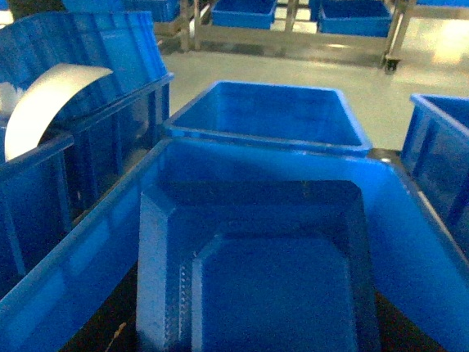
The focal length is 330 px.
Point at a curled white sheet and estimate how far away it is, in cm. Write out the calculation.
Position in the image: (44, 108)
Edges: (4, 145), (84, 65)
Span in the image = √((84 - 4)² + (145 - 65)²) = 113 px
Real span ≈ 16.5 cm
Depth = focal length · real span / span in the image = 330 · 16.5 / 113 = 48.2 cm
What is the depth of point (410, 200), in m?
0.36
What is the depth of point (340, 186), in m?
0.07
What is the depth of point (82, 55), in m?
0.56
